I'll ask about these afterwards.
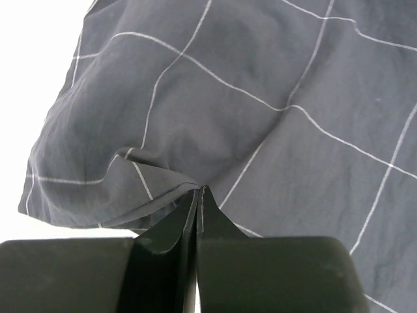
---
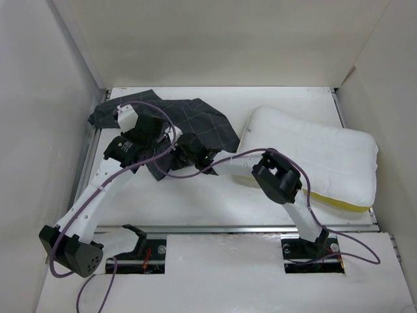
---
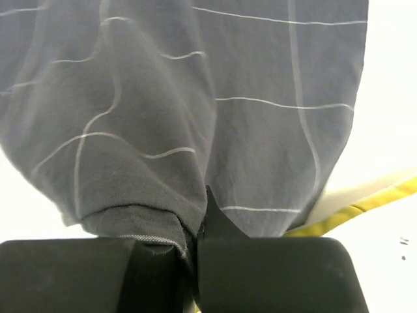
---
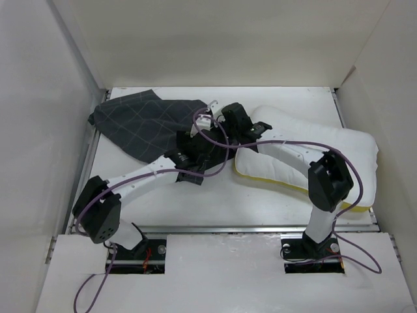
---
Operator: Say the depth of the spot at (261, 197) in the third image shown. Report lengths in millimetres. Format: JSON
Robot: {"result_mm": 219}
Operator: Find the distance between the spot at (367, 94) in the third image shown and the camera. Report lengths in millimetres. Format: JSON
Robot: {"result_mm": 255}
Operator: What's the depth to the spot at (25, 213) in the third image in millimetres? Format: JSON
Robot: {"result_mm": 272}
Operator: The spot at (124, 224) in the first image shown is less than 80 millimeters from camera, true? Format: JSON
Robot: {"result": false}
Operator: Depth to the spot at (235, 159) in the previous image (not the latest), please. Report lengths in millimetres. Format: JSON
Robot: {"result_mm": 219}
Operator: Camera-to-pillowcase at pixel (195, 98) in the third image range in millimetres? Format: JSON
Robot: {"result_mm": 213}
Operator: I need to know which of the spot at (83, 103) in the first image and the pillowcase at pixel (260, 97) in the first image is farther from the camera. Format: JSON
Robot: {"result": "pillowcase at pixel (260, 97) in the first image"}
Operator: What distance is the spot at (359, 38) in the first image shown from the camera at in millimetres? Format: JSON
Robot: {"result_mm": 194}
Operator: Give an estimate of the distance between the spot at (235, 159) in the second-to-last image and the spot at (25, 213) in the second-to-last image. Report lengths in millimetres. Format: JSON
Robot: {"result_mm": 232}
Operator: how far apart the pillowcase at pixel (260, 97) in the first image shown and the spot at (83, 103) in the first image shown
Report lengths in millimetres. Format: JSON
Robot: {"result_mm": 115}
